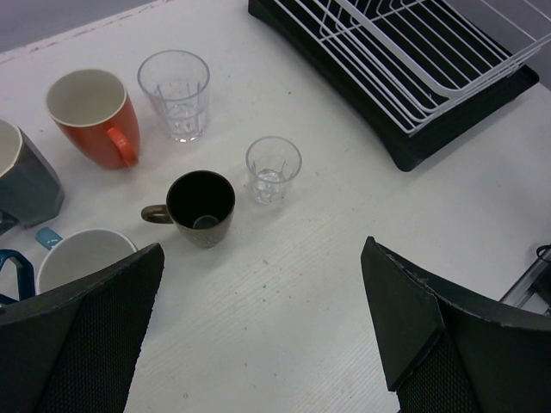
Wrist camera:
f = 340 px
How far is the dark brown mug near (201,206) from me, looking through this camera?
The camera is 0.391 m from the dark brown mug near (201,206).
Say whether the orange mug near (90,116) sits closer to the lens than the grey mug near (26,176) does.
No.
I'd like the distance from the camera to the spot at (368,341).
Close to 0.374 m.
Could you estimate how far the spot at (505,336) is from the camera?
Roughly 0.062 m from the viewpoint.
Kindly provide the distance between the orange mug near (90,116) and the dark brown mug near (201,206).
Around 0.162 m, point to point.
Say which is more distant from the camera: the spot at (204,81) or the cream cup near (82,258).
The more distant is the spot at (204,81).
